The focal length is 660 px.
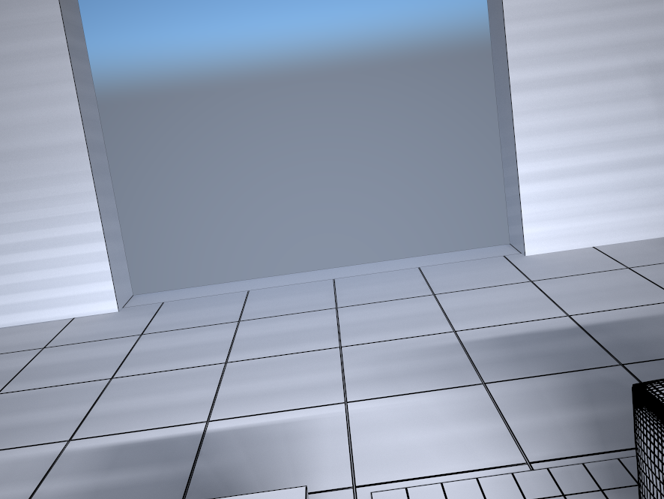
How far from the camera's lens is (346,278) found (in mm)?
4667

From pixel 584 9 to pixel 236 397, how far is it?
3.25m

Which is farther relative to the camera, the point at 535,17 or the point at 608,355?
the point at 535,17

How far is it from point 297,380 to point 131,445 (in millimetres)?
794

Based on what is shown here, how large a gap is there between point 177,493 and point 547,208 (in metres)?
3.11

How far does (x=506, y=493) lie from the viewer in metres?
2.21

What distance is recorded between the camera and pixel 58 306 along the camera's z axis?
15.1 ft

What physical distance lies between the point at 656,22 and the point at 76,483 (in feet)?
13.9

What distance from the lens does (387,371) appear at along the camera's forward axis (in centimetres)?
317

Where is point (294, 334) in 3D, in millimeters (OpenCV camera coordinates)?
(-213, 472, 3783)

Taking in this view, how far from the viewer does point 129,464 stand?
2.70 m

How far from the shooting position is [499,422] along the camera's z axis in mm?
2619

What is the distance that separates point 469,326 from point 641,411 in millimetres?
1918

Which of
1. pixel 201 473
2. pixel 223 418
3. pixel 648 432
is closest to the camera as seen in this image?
pixel 648 432

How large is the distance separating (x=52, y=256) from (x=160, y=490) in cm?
253

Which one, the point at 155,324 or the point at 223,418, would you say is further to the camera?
the point at 155,324

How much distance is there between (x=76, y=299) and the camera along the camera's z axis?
15.1 ft

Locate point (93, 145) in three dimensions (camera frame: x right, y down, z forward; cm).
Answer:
(-163, -71, 445)

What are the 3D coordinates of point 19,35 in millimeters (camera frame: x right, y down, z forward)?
(-2015, -1375, 4144)

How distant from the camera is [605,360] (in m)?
2.99

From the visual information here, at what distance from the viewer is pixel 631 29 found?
4236 millimetres

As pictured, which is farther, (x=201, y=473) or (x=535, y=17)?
(x=535, y=17)

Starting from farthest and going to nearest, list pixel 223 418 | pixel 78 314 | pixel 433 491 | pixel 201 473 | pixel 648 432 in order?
pixel 78 314, pixel 223 418, pixel 201 473, pixel 433 491, pixel 648 432
